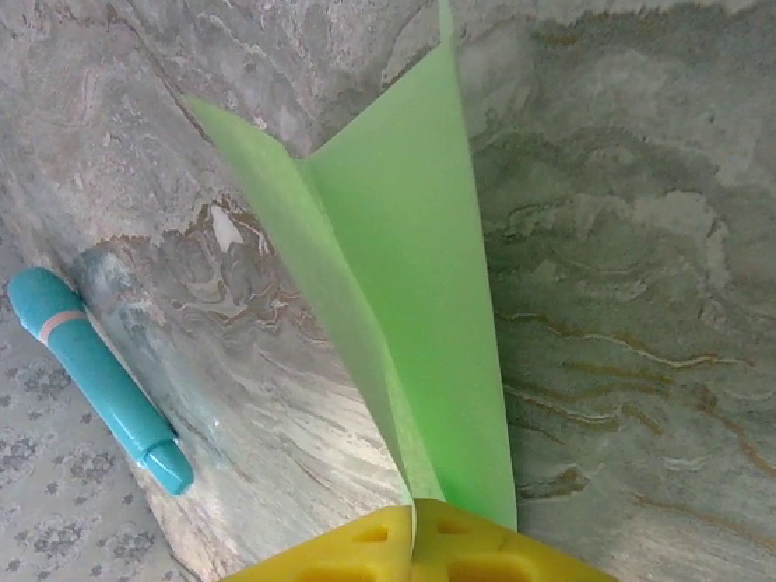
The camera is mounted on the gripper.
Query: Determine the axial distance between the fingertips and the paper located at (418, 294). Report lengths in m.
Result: 0.049 metres
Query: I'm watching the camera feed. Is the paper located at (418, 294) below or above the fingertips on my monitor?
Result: above
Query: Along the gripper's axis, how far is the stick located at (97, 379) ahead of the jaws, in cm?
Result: 28.1 centimetres
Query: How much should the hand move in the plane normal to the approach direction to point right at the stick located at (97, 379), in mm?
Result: left 231 millimetres, then down 139 millimetres
